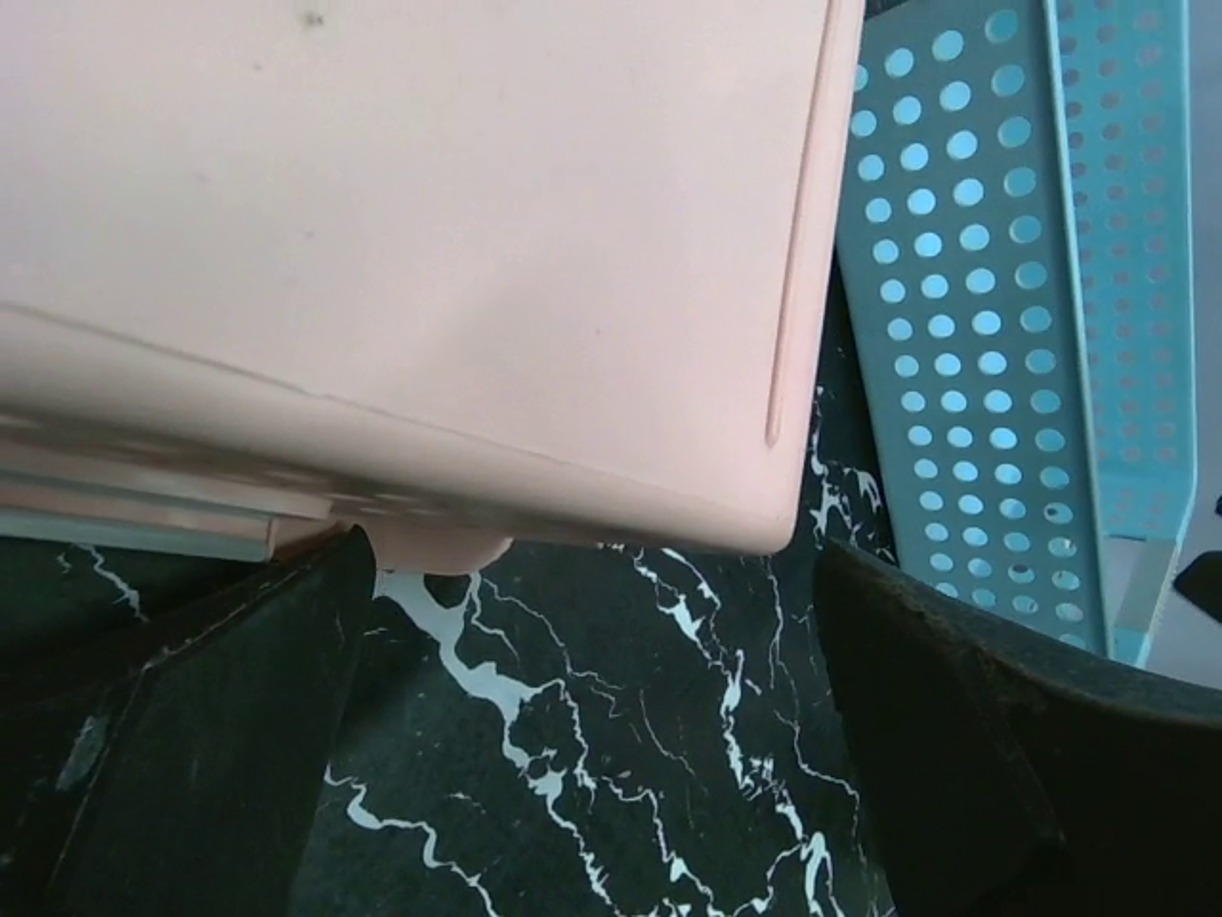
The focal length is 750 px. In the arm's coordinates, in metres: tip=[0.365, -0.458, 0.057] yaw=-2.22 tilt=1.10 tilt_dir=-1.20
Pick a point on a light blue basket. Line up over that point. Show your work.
Light blue basket: at (1012, 234)
Spot straight below the gripper: (486, 545)
Gap right in the image ≈ 0.152 m
Gap up in the image ≈ 0.090 m
Image right, in the arm's axes = (cos(yaw), sin(yaw)) = (cos(-2.22), sin(-2.22)) = (-0.605, -0.797)
Image up, in the arm's axes = (-sin(yaw), cos(yaw)) = (0.797, -0.605)
Move = gap right × image right + gap up × image up = 0.152 × (-0.605, -0.797) + 0.090 × (0.797, -0.605) = (-0.020, -0.176) m
Target = tip + move = (0.365, -0.458) + (-0.020, -0.176) = (0.345, -0.634) m
Distance to move = √((-0.020)² + (-0.176)²) = 0.177 m
Already lined up (within 0.02 m)? 0.177 ≥ 0.02, so no
